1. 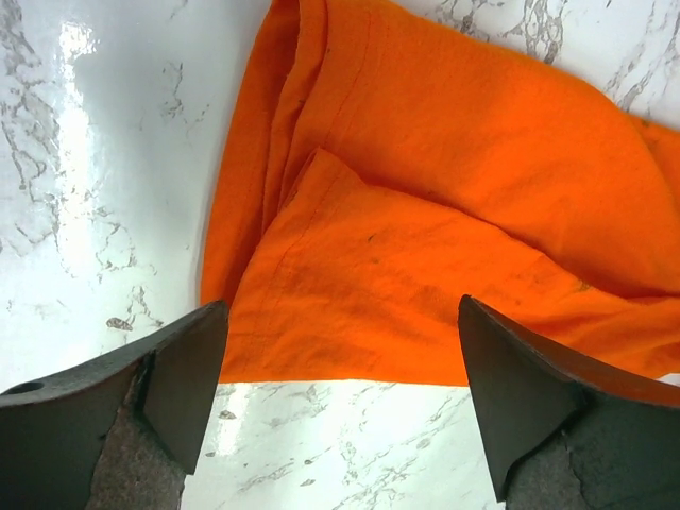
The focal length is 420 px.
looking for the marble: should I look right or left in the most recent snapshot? Left.
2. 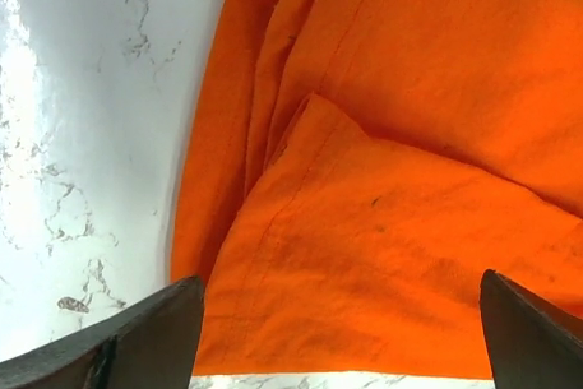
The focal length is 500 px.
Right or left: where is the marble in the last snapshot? Left.
